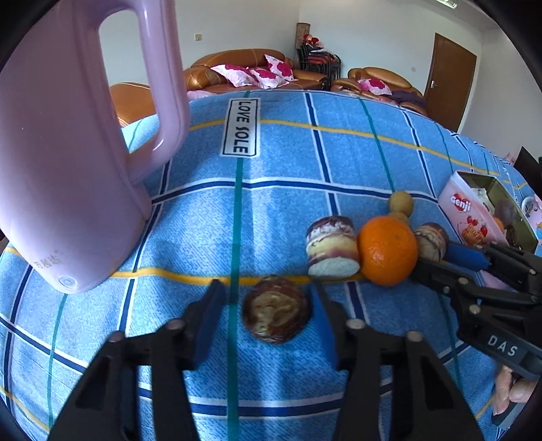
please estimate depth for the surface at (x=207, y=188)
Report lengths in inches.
6.5in, roughly.
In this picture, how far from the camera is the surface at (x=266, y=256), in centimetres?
Approximately 13.7cm.
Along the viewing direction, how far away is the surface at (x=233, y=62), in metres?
It's about 1.781m away.
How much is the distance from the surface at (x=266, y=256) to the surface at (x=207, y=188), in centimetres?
Somewhere around 7.6cm.
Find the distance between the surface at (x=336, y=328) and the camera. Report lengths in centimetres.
7.3cm from the camera.
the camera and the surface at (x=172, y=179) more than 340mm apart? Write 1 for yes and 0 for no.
0
